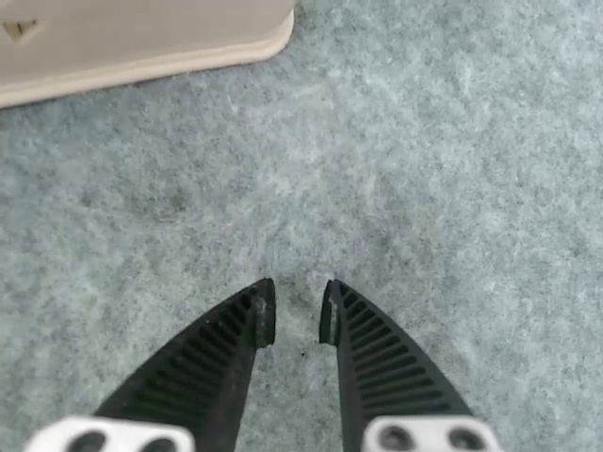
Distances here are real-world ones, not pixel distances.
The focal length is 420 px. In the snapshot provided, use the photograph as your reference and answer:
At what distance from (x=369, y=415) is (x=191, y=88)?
11.8 centimetres

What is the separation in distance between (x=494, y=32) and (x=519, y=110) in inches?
1.45

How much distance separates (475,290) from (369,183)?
0.062 meters

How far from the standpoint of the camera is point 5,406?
0.122m

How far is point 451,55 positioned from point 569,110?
2.60 inches

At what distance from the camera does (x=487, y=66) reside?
0.187m

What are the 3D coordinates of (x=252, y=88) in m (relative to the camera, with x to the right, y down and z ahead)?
(-0.020, -0.050, 0.152)

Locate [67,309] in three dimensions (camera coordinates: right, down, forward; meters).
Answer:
(-0.073, 0.025, 0.129)

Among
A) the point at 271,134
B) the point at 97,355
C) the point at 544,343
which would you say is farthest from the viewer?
the point at 544,343

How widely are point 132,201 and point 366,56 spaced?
0.342 ft

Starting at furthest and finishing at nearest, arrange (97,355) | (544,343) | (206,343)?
(544,343)
(97,355)
(206,343)

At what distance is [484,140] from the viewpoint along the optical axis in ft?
0.598

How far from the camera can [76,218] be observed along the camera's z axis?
13.2cm

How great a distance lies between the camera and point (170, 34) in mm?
111

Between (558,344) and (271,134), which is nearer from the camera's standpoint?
(271,134)

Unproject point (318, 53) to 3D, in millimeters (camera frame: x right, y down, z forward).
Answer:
(4, -67, 163)

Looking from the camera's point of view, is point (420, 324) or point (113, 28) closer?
point (113, 28)

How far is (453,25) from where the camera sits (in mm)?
184

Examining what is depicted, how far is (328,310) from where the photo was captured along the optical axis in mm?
128

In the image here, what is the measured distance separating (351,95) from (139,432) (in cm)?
13.6

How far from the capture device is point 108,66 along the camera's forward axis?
4.70 inches

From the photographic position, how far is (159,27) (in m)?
0.107

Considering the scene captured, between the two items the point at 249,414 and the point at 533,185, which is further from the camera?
the point at 533,185
